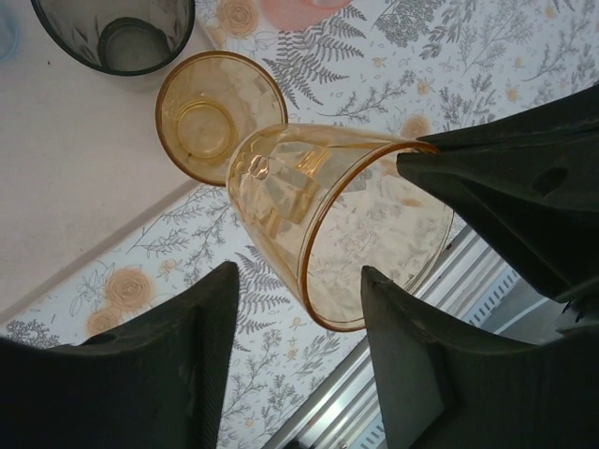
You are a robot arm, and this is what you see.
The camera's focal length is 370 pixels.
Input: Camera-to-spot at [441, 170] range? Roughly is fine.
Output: about 13 centimeters
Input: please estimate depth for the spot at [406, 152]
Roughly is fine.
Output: about 15 centimeters
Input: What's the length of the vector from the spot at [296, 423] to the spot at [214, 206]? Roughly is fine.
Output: about 30 centimeters
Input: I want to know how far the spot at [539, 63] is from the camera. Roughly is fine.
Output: about 49 centimeters
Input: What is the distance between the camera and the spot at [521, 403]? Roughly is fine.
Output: about 5 centimeters
